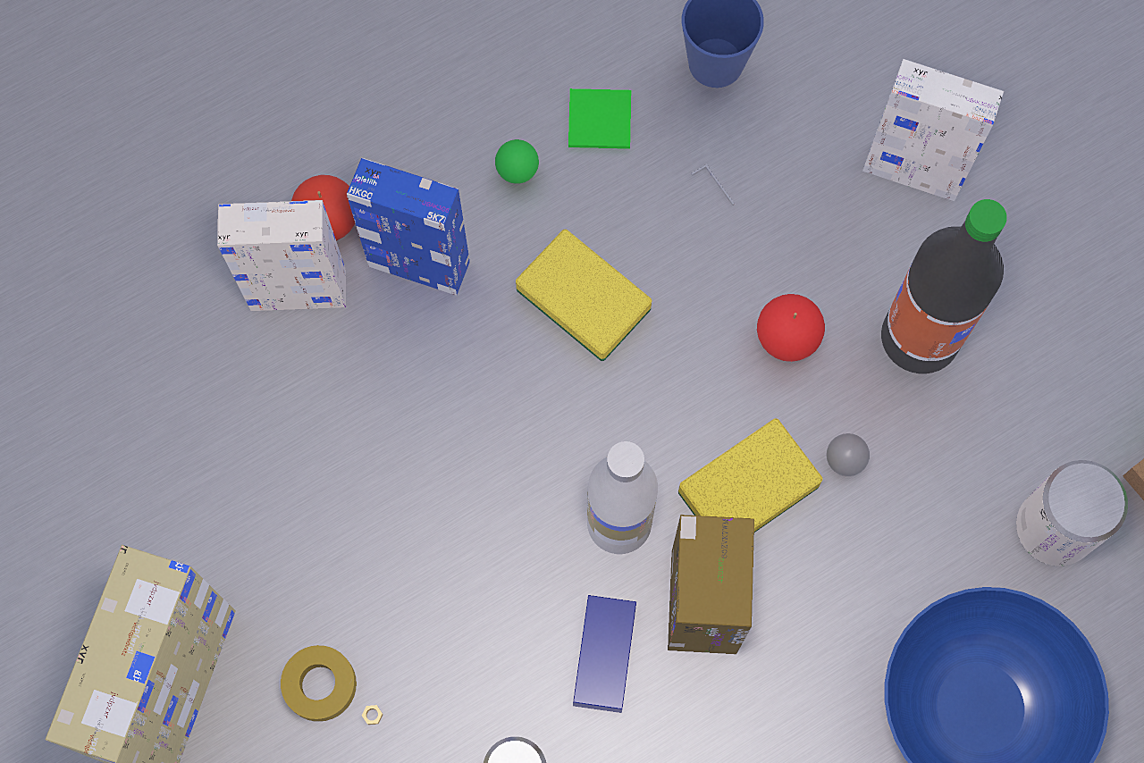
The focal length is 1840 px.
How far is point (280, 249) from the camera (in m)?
1.619
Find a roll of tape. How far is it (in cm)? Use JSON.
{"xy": [298, 673], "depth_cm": 164.8}
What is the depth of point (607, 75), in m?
1.842
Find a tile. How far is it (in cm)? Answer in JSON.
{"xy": [600, 118], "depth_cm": 182.2}
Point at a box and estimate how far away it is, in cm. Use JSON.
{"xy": [282, 255], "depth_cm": 163.1}
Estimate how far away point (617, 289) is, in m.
1.747
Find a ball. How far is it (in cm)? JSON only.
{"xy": [517, 161], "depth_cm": 177.0}
